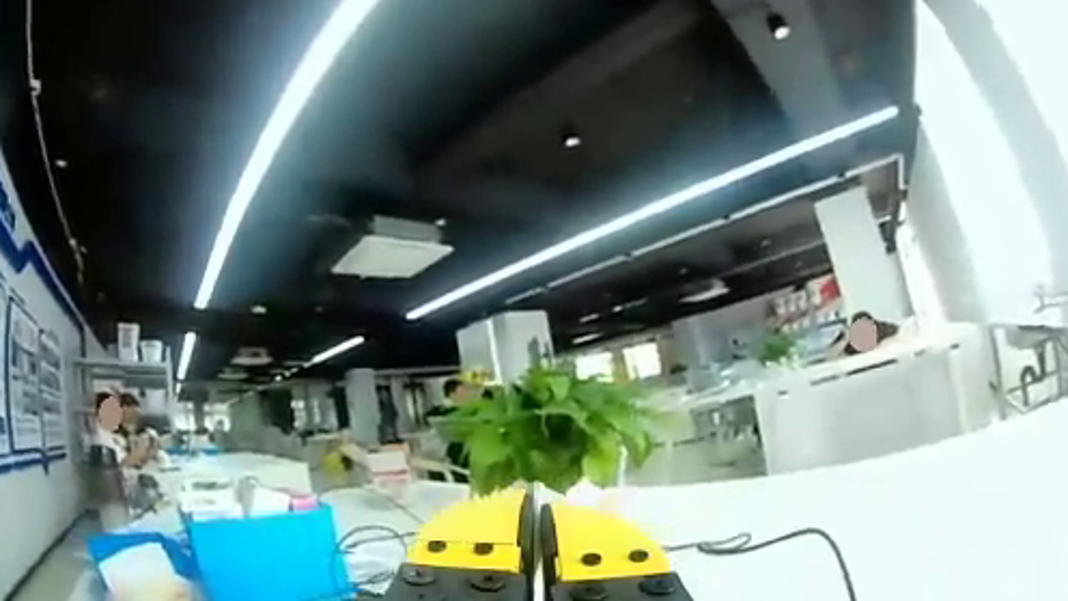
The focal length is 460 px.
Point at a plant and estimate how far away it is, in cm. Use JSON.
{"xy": [554, 427], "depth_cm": 68.5}
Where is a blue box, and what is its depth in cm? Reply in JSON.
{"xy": [261, 565], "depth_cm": 40.8}
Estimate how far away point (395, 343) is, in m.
5.305
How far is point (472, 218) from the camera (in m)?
3.967
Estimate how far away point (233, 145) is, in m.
2.360
